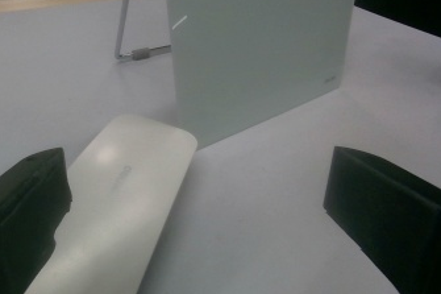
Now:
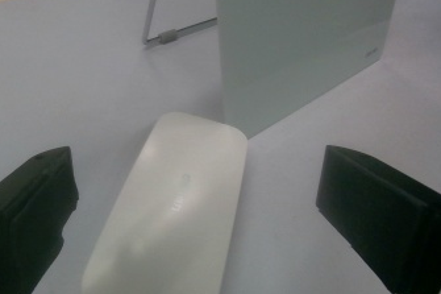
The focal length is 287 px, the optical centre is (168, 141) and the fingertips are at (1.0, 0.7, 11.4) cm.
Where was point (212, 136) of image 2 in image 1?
[162, 136]
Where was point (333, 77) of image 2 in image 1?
[292, 98]
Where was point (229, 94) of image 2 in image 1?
[181, 98]
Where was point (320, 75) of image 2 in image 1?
[278, 94]
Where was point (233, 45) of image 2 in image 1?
[187, 52]
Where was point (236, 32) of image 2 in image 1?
[189, 39]
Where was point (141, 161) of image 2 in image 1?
[85, 154]
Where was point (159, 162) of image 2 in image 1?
[104, 156]
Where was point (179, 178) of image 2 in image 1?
[120, 170]
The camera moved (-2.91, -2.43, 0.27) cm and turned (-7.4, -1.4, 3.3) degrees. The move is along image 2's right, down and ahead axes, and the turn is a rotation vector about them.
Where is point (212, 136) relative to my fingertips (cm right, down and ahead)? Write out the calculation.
Match in image 1: (162, 136)
Lens distortion: small
With the camera's turn undone = (162, 136) rotated by (7.4, 1.4, -3.3) degrees = (168, 99)
Shift in x = 168 - 212 = -44 px
Pixels from centre = 168 - 168 = 0 px
Depth = (focal length * move right - pixels from centre * move ahead) / shift = (287 * (-2.91) - 0 * 0.27) / (-44) = (-835.17 - 0) / (-44) = -835.17 / (-44) = 19.0 cm
Right of the camera = (x - centre x) * depth / focal length = (212 - 168) * 19.0 / 287 = 2.9 cm
Down from the camera = (y - centre y) * depth / focal length = (136 - 141) * 19.0 / 287 = -0.3 cm
From the fingertips = (right, down, depth) - fingertips = (2.9, -0.3, 19.0) - (1.0, 0.7, 11.4) = (1.9, -1.0, 7.6) cm
Between the fingers? no
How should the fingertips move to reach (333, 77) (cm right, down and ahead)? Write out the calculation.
Match in image 1: (292, 98)
Lens distortion: small
With the camera's turn undone = (292, 98) rotated by (7.4, 1.4, -3.3) degrees = (300, 51)
Shift in x = 300 - 333 = -33 px
Pixels from centre = 300 - 168 = 132 px
Depth = (focal length * move right - pixels from centre * move ahead) / shift = (287 * (-2.91) - 132 * 0.27) / (-33) = (-835.17 - 35.64) / (-33) = -870.81 / (-33) = 26.4 cm
Right of the camera: about 15.3 cm
Down from the camera: about -6.0 cm
From the fingertips = (right, down, depth) - fingertips = (15.3, -6.0, 26.4) - (1.0, 0.7, 11.4) = (14.3, -6.7, 15.0) cm
Between the fingers? no
